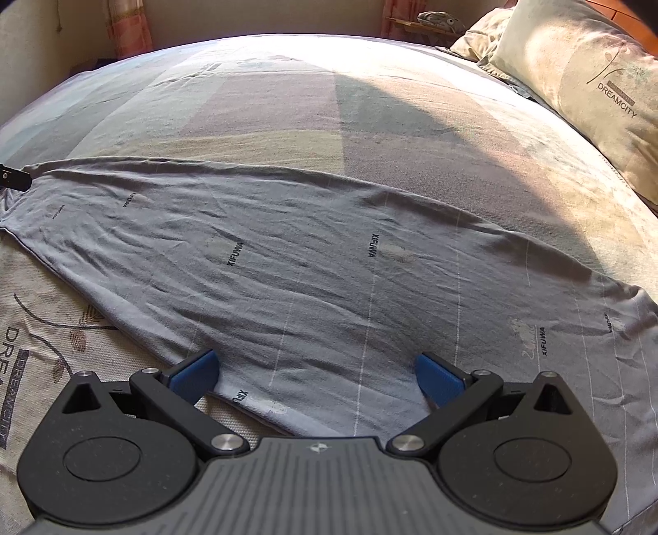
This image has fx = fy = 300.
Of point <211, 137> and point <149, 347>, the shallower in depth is point <149, 347>.
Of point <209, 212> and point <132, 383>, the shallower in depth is point <132, 383>.
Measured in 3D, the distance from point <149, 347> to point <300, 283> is 92 millimeters.
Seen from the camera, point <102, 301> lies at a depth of 155 millimeters.
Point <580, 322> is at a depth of 155 millimeters.
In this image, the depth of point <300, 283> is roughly 170 millimeters.
